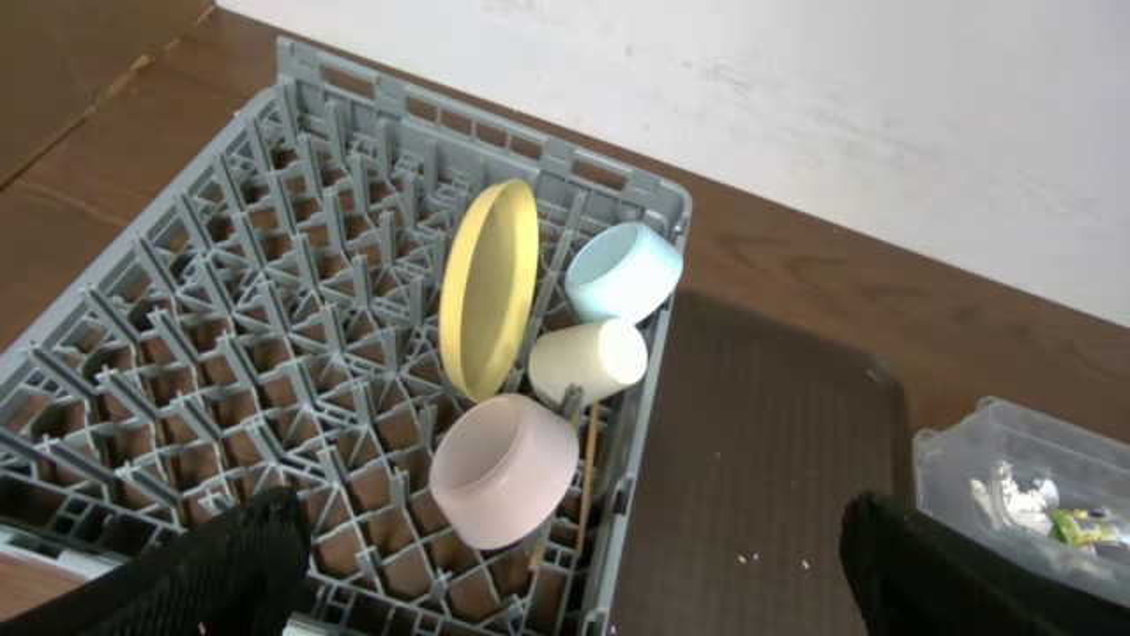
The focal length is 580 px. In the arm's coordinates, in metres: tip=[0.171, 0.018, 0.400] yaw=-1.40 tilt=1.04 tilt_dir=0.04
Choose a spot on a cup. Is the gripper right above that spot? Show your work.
Cup: pixel (504, 465)
Spot straight below the gripper: below the image
Gap right in the image: about 0.025 m
Gap up in the image: about 0.103 m
Image right, in the arm's axes = (cos(yaw), sin(yaw)) = (cos(-1.40), sin(-1.40)) = (0.170, -0.985)
Image up, in the arm's axes = (-sin(yaw), cos(yaw)) = (0.985, 0.170)
Move = gap right * image right + gap up * image up = 0.025 * (0.170, -0.985) + 0.103 * (0.985, 0.170) = (0.106, -0.007) m
New position = tip + move = (0.171, 0.018) + (0.106, -0.007) = (0.277, 0.011) m
Length of the move = sqrt(0.106^2 + (-0.007)^2) = 0.106 m
Lined up (within 0.02 m)? 0.106 >= 0.02, so no
